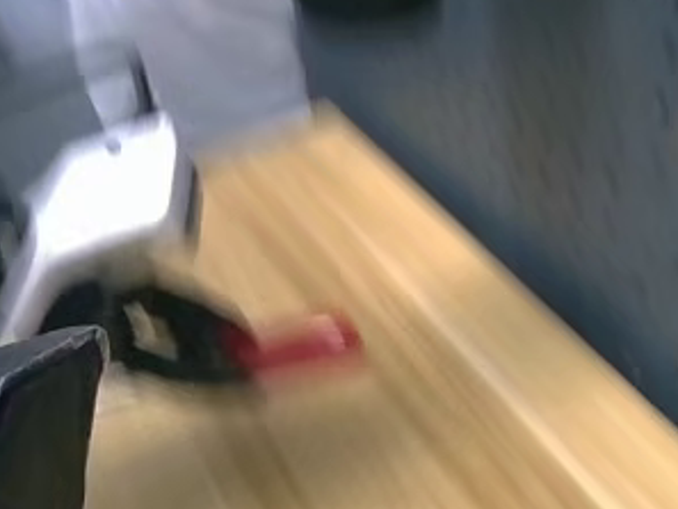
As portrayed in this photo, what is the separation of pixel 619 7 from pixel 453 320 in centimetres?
19.0

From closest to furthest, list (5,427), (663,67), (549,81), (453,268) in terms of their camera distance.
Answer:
(5,427) < (663,67) < (549,81) < (453,268)

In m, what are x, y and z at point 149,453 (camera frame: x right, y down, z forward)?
(-0.088, 0.093, 0.420)

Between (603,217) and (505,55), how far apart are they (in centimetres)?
9.3

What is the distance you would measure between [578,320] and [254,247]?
20.0cm

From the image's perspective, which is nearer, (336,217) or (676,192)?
(676,192)

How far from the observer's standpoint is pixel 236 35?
99.8 cm

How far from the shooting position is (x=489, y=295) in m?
0.491

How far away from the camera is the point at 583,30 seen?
1.231 ft

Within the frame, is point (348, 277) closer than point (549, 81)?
No

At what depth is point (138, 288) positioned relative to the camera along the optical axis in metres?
0.369

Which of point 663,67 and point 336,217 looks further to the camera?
point 336,217

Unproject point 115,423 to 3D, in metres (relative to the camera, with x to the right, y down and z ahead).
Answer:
(-0.109, 0.082, 0.436)

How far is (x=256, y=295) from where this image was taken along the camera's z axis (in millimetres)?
510

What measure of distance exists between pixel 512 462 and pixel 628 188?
13.0 cm

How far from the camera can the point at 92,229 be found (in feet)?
1.090

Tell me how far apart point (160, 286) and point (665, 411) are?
23.6 centimetres

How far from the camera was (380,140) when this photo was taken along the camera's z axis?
61.8 cm

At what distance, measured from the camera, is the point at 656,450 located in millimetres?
395

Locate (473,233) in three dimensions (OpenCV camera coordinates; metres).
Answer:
(0.080, -0.012, 0.536)

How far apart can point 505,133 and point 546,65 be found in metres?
0.064

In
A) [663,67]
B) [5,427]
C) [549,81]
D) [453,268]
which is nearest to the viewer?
[5,427]

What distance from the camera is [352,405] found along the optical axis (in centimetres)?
43.5
